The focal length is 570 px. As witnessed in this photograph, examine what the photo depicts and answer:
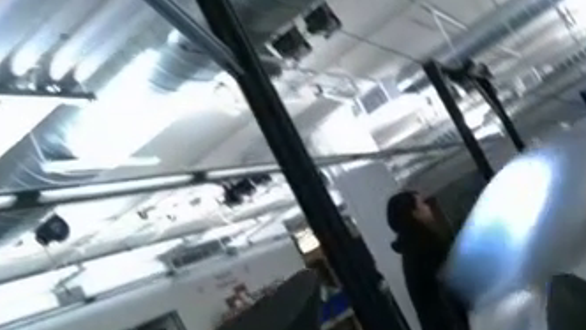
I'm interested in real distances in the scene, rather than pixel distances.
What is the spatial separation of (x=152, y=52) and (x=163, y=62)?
83 millimetres

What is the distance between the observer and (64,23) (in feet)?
8.065

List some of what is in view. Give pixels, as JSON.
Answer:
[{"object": "blade", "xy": [558, 240]}]

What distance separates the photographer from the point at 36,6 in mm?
2330

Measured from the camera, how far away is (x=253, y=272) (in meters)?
5.415

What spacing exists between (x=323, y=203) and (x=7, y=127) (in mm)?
2514

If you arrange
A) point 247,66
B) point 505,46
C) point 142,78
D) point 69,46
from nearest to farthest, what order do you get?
point 247,66 → point 69,46 → point 142,78 → point 505,46

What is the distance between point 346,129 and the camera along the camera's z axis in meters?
5.189

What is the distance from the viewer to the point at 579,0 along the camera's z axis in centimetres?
463.2

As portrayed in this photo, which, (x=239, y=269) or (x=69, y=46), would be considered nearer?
(x=69, y=46)

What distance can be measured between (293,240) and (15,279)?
2281 mm

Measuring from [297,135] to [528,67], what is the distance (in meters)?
4.676

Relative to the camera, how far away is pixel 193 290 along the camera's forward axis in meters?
5.328

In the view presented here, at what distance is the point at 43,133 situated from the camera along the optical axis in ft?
10.362

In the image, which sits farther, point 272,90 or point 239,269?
point 239,269

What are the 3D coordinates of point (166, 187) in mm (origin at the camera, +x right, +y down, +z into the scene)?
(-785, 154, 3846)

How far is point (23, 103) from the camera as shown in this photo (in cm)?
275.6

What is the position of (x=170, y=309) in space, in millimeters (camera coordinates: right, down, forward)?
(-1064, 1291, 5255)
